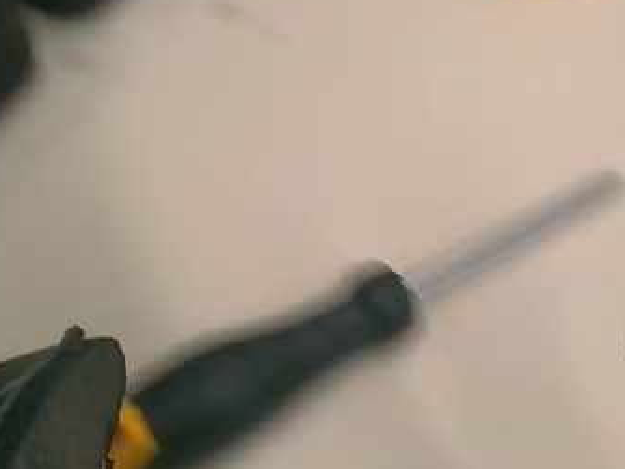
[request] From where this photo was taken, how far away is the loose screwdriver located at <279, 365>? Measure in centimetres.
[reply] 15.7 centimetres
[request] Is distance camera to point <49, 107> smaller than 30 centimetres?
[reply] yes
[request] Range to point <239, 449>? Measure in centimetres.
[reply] 16.3 centimetres
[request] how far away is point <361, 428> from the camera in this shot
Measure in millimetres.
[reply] 163 millimetres
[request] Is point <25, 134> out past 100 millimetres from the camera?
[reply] yes
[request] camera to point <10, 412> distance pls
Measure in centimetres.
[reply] 6.7 centimetres
